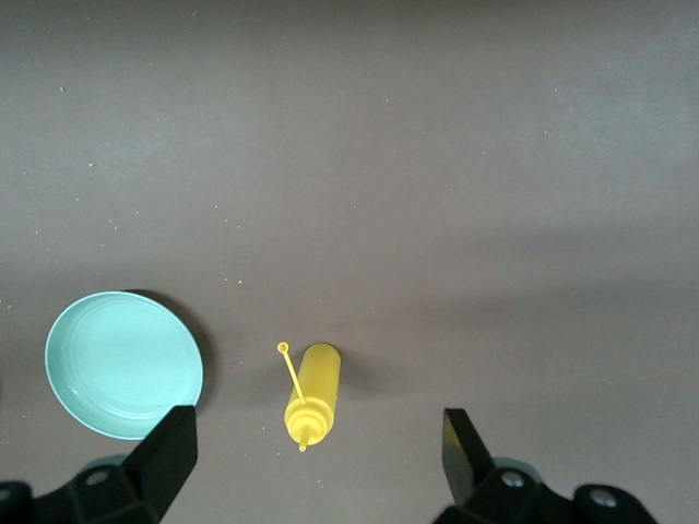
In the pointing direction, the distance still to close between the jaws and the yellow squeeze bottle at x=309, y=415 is 215 mm.
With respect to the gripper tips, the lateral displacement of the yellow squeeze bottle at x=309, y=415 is 27 mm to the left.
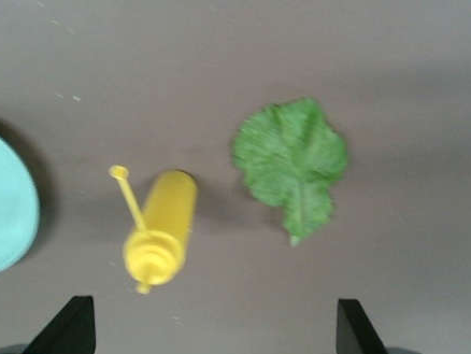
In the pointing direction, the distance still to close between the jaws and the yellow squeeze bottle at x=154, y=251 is 160 mm.
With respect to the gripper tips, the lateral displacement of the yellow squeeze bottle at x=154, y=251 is 60 mm to the left.
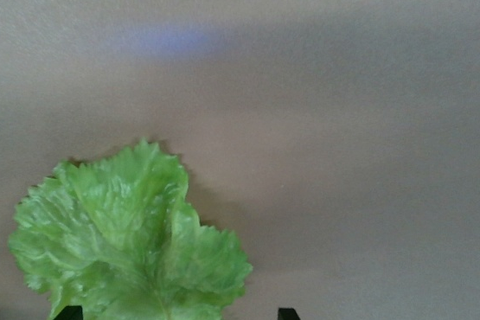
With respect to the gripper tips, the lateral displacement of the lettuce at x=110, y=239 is 35 mm to the left.
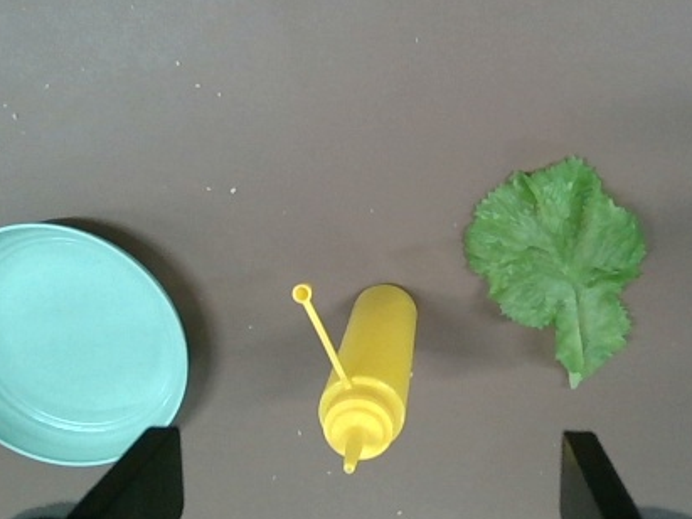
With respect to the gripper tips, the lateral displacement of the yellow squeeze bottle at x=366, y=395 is 16 mm to the left.
